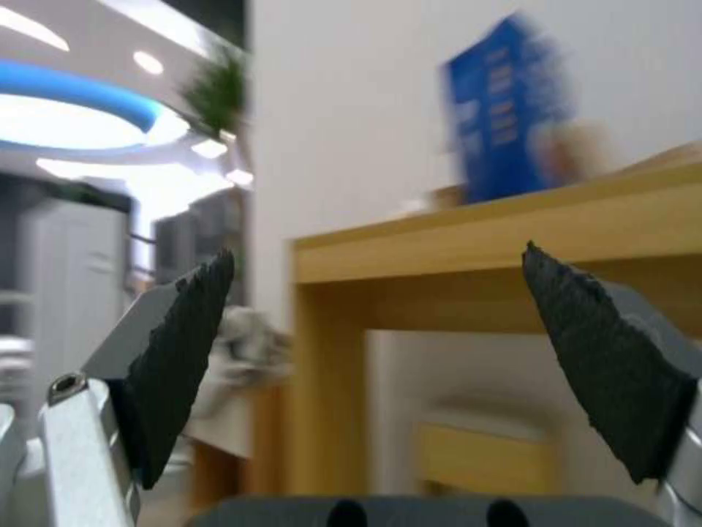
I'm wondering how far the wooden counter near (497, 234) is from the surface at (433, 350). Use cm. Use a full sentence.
The distance of the surface at (433, 350) from the wooden counter near (497, 234) is about 66.5 centimetres.
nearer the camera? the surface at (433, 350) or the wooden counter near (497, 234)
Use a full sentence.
Checking the surface at (433, 350) against the wooden counter near (497, 234), the one with less depth is the wooden counter near (497, 234).
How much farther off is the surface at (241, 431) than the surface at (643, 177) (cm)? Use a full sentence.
Relative to the camera, the surface at (241, 431) is deeper than the surface at (643, 177) by 62.4 centimetres.
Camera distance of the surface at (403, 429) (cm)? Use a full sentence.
The z-distance from the camera to the surface at (403, 429) is 132.1 centimetres.
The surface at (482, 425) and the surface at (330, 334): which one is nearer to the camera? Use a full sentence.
Comparing the surface at (482, 425) and the surface at (330, 334), the smaller distance from the camera belongs to the surface at (482, 425).
